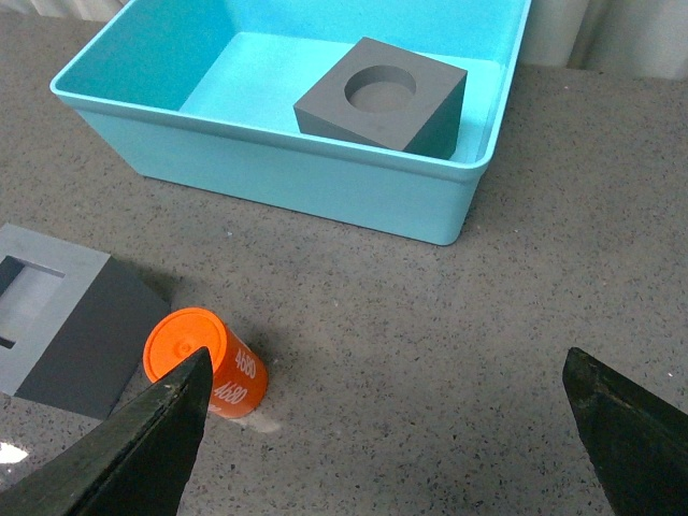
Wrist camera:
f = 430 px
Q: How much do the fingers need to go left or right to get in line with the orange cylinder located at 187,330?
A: 0.091 m to the left to line up with the orange cylinder located at 187,330.
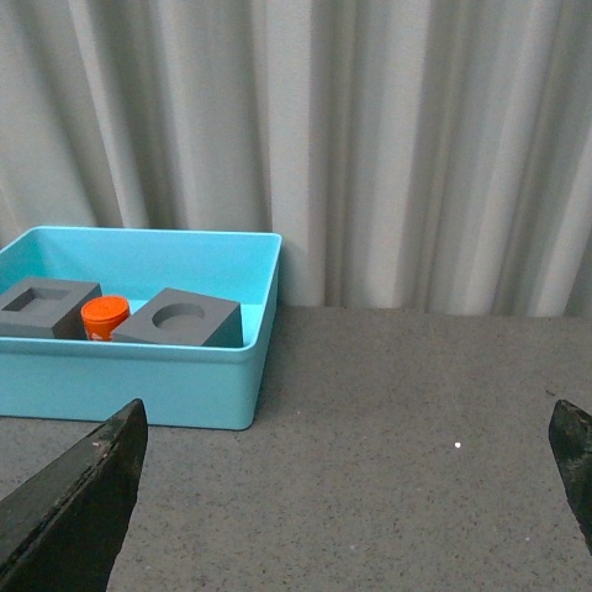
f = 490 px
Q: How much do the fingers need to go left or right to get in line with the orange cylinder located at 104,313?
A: 0.197 m to the left to line up with the orange cylinder located at 104,313.
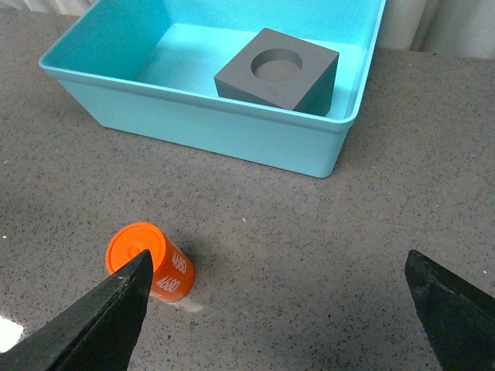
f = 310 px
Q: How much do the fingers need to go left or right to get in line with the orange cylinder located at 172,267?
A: 0.065 m to the left to line up with the orange cylinder located at 172,267.
